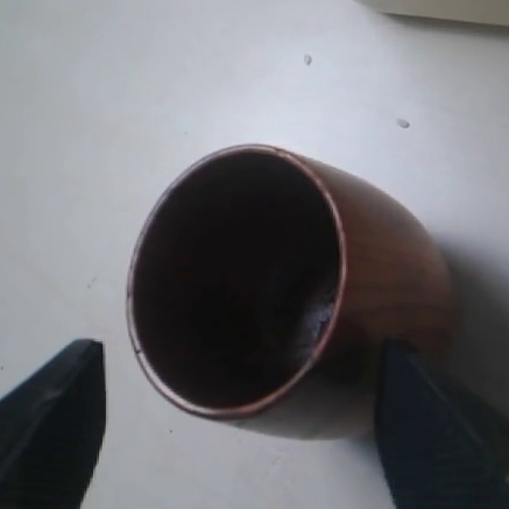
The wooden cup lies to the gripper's right.
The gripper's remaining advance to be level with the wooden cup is 3.0 inches.
